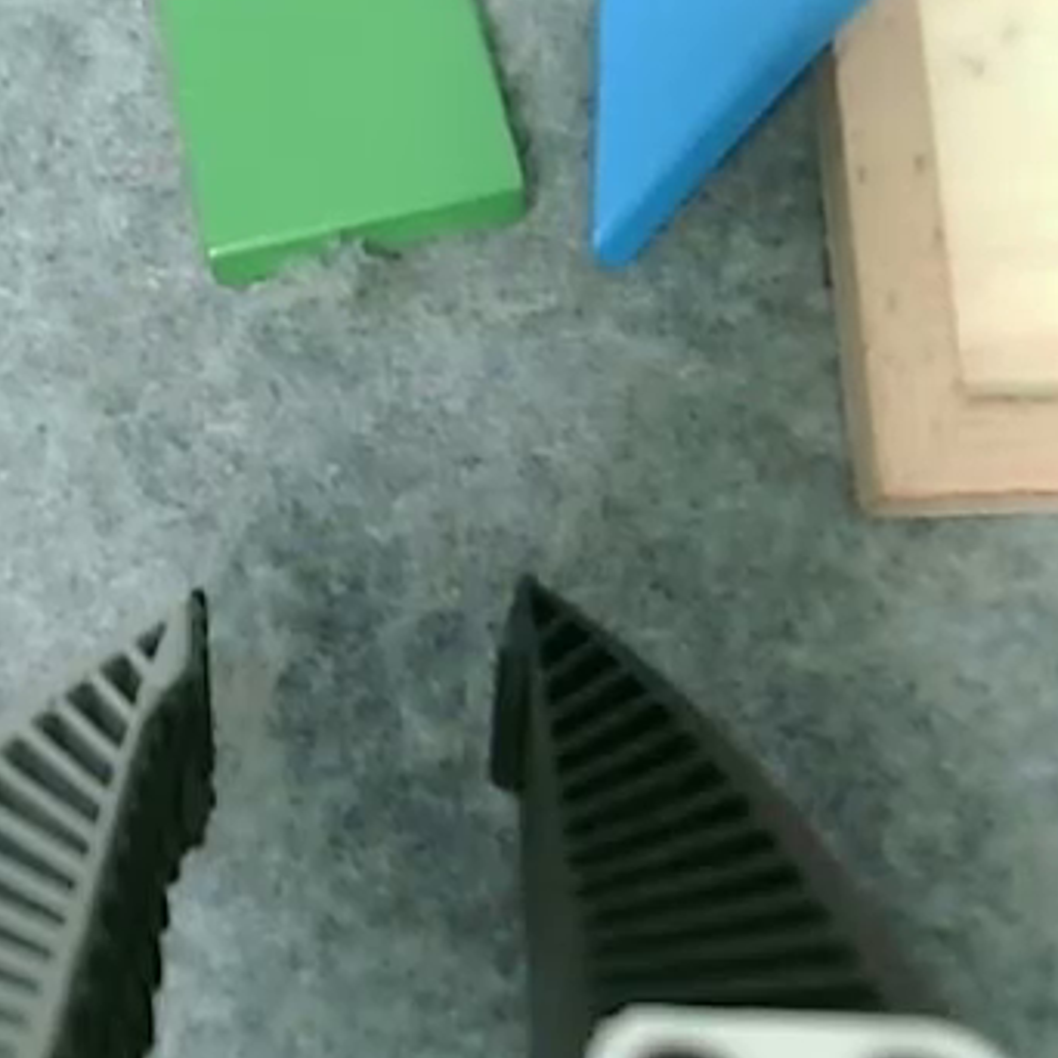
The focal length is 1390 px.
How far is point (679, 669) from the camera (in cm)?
14.8
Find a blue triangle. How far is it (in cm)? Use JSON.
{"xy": [713, 26], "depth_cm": 14.7}
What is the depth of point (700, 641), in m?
0.15
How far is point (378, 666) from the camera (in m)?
0.15
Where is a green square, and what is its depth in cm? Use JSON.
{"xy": [335, 72], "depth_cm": 15.5}
